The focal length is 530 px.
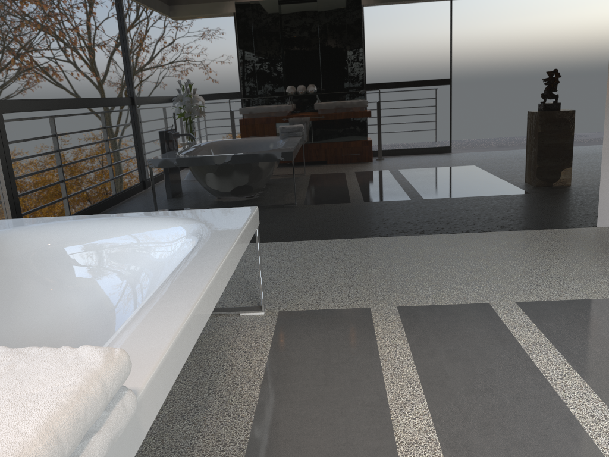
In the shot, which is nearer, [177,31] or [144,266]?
[144,266]

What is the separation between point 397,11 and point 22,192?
111 inches

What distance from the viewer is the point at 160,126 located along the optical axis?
139 inches

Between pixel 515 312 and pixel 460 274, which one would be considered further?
pixel 460 274

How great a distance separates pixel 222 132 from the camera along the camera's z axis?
3520 millimetres

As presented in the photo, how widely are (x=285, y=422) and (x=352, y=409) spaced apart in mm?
218

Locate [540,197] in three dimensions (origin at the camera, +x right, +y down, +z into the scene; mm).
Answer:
(1576, -169, 3525)

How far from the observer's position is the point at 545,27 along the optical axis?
3.27 metres

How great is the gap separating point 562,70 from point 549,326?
6.28 feet

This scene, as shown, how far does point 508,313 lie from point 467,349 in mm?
409

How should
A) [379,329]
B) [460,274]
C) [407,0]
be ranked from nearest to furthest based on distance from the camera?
[379,329] → [460,274] → [407,0]

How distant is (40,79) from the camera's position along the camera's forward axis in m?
3.49

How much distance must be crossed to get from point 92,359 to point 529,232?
10.8 feet

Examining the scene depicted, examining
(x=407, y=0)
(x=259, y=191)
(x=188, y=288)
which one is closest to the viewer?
(x=188, y=288)

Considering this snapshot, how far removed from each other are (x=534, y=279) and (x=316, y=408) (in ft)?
5.01

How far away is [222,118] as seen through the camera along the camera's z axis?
3497 millimetres

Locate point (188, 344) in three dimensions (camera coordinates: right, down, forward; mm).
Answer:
(-268, 280, 1216)

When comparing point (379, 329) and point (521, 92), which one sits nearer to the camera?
point (379, 329)

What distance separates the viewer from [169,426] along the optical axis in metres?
1.66

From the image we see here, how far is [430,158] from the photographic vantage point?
3497 mm

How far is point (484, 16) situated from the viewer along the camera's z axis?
3.27m

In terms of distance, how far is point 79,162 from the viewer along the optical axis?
3.62 metres

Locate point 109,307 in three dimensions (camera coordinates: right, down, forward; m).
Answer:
(-0.83, 0.36, 2.26)
